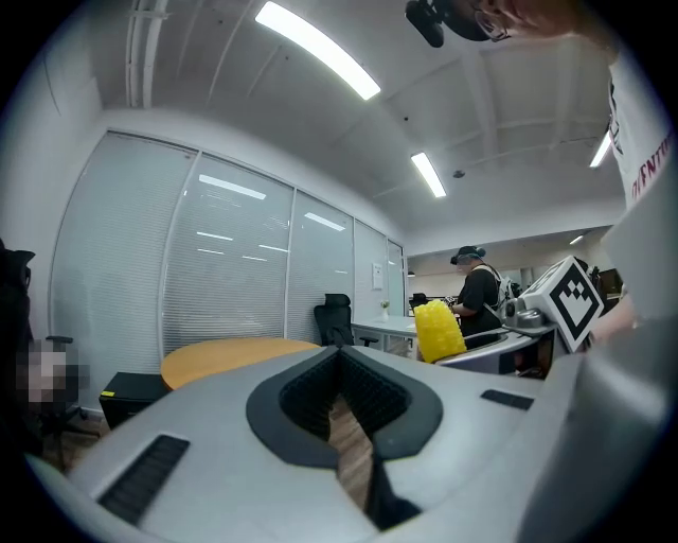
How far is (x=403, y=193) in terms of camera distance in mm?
3334

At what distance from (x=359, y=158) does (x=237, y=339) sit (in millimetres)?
3280

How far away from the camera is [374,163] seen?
2.71 meters

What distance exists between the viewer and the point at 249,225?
4.497 feet

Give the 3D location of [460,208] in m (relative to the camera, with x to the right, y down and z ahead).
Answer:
(2.938, -1.483, 3.186)

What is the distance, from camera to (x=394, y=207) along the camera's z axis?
378.3cm

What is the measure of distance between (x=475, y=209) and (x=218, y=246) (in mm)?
4713

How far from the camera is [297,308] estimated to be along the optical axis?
1.62 m

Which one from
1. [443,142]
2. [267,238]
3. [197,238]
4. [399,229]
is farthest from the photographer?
[399,229]

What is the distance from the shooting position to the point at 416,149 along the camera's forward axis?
7.341ft

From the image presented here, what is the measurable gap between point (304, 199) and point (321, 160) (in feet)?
2.86

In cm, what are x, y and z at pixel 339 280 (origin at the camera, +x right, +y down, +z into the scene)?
(1.0, 14.5, 211.9)

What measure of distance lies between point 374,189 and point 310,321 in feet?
9.61

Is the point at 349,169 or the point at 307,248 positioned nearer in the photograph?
the point at 307,248

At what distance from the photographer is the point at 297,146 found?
1.85m

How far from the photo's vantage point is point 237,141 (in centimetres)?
127.4

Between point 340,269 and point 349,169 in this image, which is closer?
point 340,269

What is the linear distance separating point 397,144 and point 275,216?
2381 millimetres

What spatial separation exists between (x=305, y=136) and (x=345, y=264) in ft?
6.72

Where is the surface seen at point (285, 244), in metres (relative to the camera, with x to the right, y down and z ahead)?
(-0.560, -0.265, 1.623)

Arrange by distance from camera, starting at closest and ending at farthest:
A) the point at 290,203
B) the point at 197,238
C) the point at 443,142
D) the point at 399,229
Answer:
the point at 197,238
the point at 290,203
the point at 443,142
the point at 399,229

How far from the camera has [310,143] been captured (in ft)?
6.69

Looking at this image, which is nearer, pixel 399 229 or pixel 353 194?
pixel 353 194
